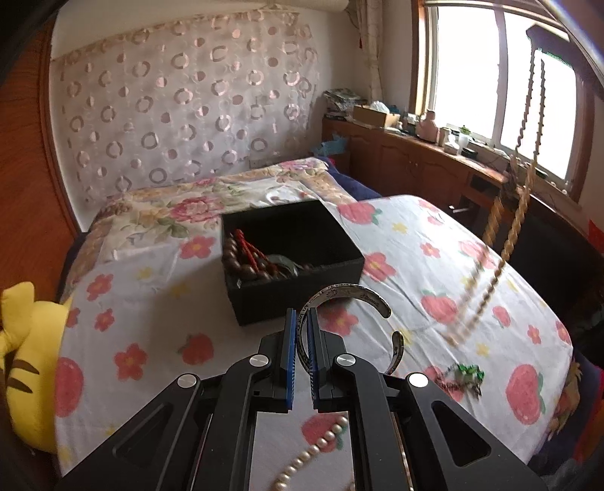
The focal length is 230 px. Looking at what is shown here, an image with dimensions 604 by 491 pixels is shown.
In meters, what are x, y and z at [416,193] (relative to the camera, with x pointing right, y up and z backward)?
(0.771, 0.426, -1.390)

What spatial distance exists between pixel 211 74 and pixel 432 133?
1.747 m

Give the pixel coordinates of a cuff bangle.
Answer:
(347, 321)

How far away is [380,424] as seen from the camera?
47 mm

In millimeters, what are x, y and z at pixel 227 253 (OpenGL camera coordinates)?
(-65, 3, -198)

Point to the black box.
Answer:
(291, 261)

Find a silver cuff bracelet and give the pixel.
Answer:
[342, 298]

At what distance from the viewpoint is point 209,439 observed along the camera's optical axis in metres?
0.041

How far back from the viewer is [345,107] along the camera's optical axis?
176.3cm

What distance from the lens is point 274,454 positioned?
0.411 feet

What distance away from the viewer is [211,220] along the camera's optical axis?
2.905ft

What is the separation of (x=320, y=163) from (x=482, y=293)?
1241mm

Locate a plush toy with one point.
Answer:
(26, 355)

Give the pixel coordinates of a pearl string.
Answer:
(313, 450)

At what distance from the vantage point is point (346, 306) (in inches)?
9.41

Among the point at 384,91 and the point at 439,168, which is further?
the point at 384,91

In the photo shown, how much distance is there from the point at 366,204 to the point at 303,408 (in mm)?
357

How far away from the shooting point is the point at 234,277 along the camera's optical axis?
0.189 meters

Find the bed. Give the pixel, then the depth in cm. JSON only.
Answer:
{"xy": [434, 257], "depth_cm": 30.4}

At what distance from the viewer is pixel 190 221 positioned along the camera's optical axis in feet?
2.872

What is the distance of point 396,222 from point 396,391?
0.351m

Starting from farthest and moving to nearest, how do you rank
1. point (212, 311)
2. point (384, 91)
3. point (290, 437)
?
point (384, 91) → point (212, 311) → point (290, 437)

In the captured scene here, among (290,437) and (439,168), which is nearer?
(290,437)
